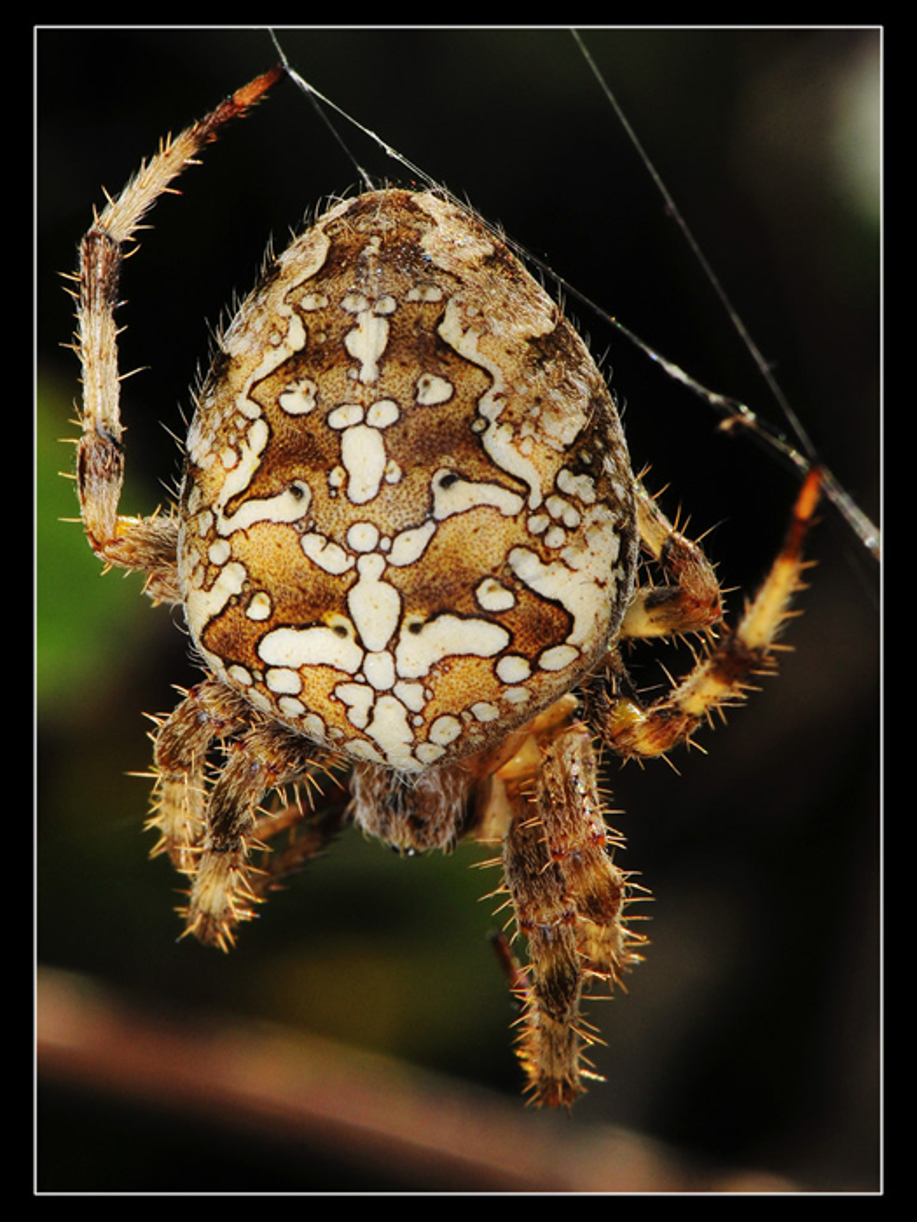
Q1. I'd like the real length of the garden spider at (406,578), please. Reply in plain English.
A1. In the real world, the longest dimension of the garden spider at (406,578) is about 2.0 centimeters.

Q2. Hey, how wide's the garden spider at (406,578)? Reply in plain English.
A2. For the garden spider at (406,578), the width is 1.4 centimeters.

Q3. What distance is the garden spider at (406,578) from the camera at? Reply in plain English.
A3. Measured from the camera, the garden spider at (406,578) is 2.4 centimeters away.

